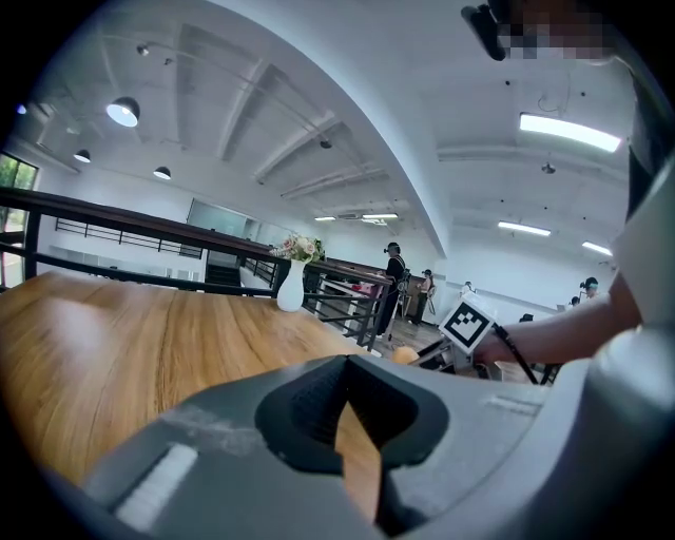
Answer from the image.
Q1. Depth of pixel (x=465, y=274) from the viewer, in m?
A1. 3.839 m

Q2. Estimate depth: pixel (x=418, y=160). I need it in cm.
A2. 176.8 cm

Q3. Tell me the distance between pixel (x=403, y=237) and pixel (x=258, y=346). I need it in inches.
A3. 212.4 in

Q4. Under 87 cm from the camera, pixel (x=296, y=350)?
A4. yep

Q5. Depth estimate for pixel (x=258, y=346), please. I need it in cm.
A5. 32.1 cm

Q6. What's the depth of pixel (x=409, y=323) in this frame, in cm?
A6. 426.6 cm

